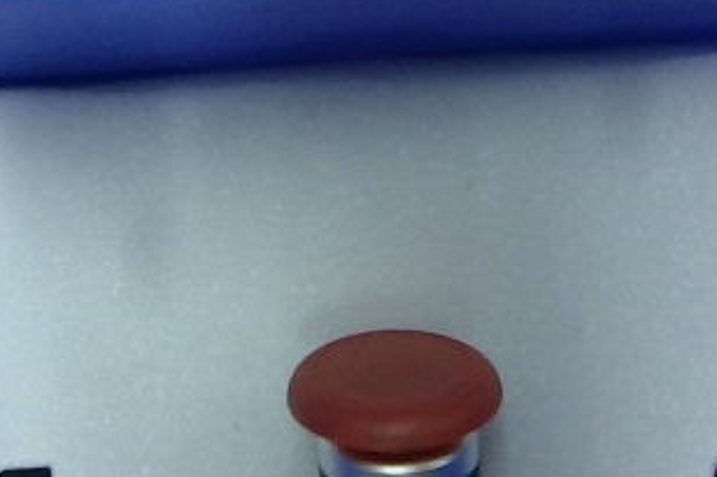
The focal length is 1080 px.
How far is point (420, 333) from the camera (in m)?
0.195
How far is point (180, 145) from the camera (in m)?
0.202
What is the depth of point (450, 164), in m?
0.203
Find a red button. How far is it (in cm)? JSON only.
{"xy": [387, 394], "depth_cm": 18.3}
